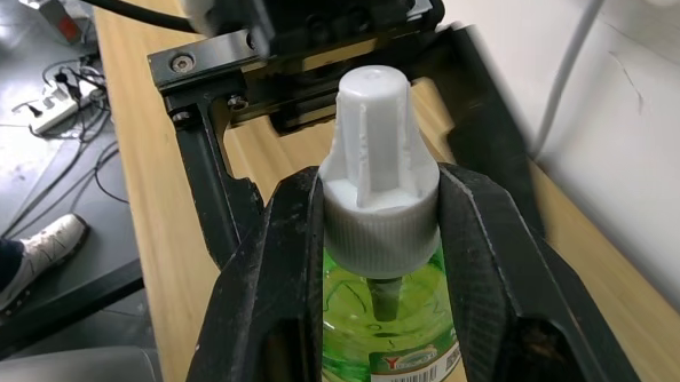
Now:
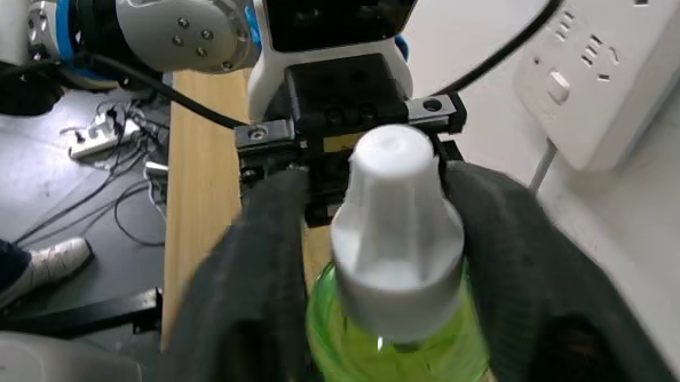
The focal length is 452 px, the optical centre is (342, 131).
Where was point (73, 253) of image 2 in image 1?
[67, 231]
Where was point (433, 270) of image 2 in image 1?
moved
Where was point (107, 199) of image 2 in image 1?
[85, 168]
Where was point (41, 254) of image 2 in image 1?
[33, 240]
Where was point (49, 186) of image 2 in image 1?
[22, 169]
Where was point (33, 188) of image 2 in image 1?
[5, 175]
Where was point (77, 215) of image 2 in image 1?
[59, 192]
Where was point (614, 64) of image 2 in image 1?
out of view
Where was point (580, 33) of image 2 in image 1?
out of view
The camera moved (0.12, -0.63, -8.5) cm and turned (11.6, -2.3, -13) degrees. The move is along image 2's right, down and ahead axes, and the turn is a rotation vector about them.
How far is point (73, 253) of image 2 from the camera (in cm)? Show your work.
In image 1: (67, 231)
Lens distortion: small
Corrected for the turn = (67, 231) rotated by (-11.6, 2.3, 13) degrees = (51, 262)
Disparity in x = 51 - 73 = -22 px
Pixels from centre = 51 - 342 = -291 px
Depth = (focal length * move right - pixels from centre * move ahead) / disparity = (452 * 0.12 - (-291) * (-8.5)) / (-22) = (54.24 - 2473.5) / (-22) = -2419.26 / (-22) = 110.0 cm
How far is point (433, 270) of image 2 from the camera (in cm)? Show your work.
In image 1: it moved, so can't triangulate
Depth ≈ 8.4 cm
